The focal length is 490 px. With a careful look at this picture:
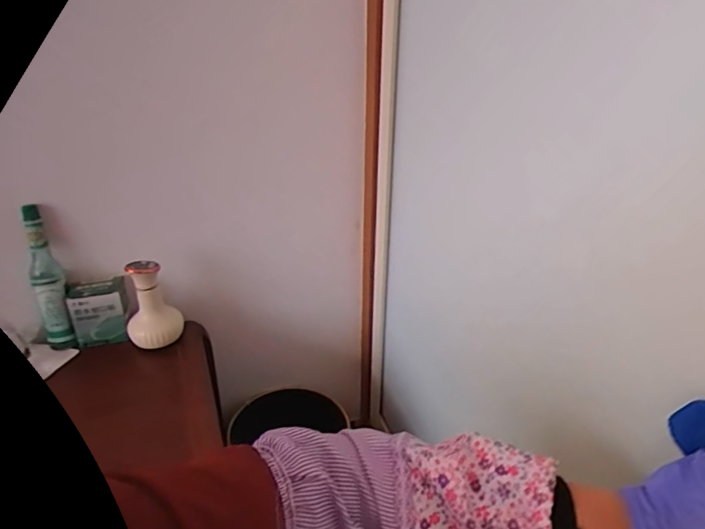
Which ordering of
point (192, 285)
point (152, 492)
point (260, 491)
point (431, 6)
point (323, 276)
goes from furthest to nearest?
point (323, 276)
point (192, 285)
point (431, 6)
point (260, 491)
point (152, 492)

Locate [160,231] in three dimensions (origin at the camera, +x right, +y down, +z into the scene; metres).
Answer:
(-0.296, -0.052, 0.755)

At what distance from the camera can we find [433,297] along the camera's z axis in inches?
39.72

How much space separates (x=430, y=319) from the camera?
3.393ft

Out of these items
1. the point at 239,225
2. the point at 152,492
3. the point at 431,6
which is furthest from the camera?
the point at 239,225

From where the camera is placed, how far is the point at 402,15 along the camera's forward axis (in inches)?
27.09

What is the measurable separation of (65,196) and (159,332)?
233mm

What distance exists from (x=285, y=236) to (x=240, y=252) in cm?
8.2

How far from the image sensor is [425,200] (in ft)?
2.93

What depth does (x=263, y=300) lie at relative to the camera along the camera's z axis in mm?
969

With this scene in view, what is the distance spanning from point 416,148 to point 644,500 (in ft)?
2.05

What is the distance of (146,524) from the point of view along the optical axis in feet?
0.83

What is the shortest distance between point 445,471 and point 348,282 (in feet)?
2.29

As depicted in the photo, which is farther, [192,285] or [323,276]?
[323,276]

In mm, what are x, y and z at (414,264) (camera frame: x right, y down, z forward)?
(124, 1, 971)

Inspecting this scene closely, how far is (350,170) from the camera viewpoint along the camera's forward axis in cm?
81.1

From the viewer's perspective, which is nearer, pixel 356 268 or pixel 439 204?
pixel 439 204

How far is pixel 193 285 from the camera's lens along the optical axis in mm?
891

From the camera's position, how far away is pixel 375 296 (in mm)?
1020

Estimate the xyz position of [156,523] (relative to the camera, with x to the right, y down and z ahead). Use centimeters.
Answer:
(-10.1, 13.3, 25.2)

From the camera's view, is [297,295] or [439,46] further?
[297,295]

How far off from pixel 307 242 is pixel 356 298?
0.21 meters

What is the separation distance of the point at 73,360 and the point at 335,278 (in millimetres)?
480
